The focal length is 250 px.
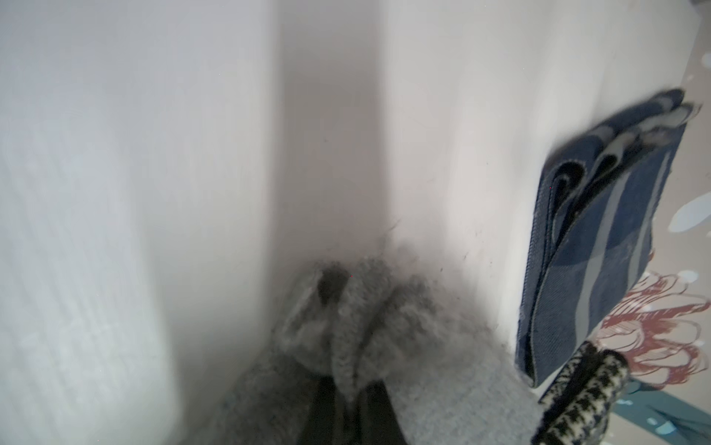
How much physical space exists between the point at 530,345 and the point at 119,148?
309mm

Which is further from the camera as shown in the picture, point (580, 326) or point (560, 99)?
point (580, 326)

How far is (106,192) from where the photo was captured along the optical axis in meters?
0.06

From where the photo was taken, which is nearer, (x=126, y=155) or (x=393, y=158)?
(x=126, y=155)

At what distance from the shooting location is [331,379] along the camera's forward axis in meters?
0.08

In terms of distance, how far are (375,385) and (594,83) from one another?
260 mm

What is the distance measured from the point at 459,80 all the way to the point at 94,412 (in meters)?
0.17

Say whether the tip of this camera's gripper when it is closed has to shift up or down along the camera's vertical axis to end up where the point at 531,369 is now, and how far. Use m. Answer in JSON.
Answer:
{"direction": "down", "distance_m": 0.083}

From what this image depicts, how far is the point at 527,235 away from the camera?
0.635 ft

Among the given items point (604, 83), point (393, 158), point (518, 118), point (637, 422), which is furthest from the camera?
point (637, 422)

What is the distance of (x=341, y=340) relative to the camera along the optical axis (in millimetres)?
93

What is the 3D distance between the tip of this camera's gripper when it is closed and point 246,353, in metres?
0.04

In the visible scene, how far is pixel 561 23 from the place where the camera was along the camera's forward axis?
0.15m

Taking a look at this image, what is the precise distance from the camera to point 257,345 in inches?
3.76

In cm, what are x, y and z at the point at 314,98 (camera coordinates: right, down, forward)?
(-1.3, -3.7, 8.4)

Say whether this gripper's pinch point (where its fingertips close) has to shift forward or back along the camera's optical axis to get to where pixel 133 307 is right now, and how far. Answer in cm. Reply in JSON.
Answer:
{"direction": "back", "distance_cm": 2.4}

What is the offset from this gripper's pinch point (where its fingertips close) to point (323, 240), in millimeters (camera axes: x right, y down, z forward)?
(-11, -42, 4)

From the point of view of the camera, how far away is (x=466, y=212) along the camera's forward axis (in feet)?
0.47

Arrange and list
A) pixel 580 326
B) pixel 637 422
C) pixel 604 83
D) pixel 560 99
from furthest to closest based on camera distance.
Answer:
pixel 637 422 → pixel 580 326 → pixel 604 83 → pixel 560 99

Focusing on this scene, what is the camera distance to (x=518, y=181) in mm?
167

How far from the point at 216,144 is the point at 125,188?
2.4 cm

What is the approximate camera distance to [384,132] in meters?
0.10

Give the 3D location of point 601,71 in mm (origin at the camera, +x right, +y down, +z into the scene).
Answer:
(196, -107, 194)

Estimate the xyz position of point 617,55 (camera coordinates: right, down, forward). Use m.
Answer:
(0.218, -0.125, 0.204)

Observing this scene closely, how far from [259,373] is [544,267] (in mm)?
230

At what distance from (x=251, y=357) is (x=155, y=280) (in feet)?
0.14

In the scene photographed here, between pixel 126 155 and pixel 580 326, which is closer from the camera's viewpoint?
pixel 126 155
